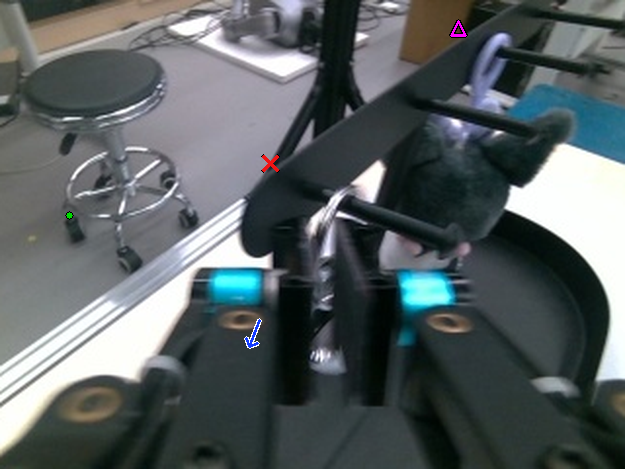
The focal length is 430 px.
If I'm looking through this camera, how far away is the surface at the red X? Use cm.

It's roughly 149.1 cm from the lens.

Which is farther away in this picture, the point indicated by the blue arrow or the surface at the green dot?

The farther one is the surface at the green dot.

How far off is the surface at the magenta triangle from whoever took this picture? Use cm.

The camera is 199.0 cm from the surface at the magenta triangle.

